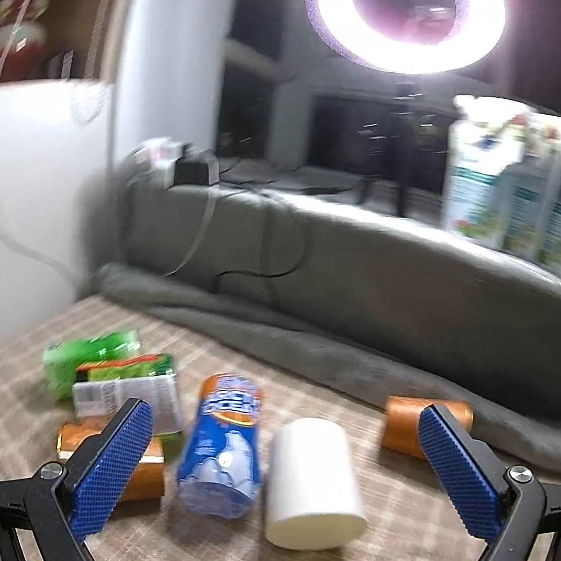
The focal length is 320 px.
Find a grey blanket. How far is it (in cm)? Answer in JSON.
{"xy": [360, 372], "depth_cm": 36.1}
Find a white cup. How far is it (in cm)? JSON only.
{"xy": [314, 502], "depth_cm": 17.8}
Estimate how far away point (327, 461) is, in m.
0.211
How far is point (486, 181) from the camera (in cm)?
34.3
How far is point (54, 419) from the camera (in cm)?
26.8
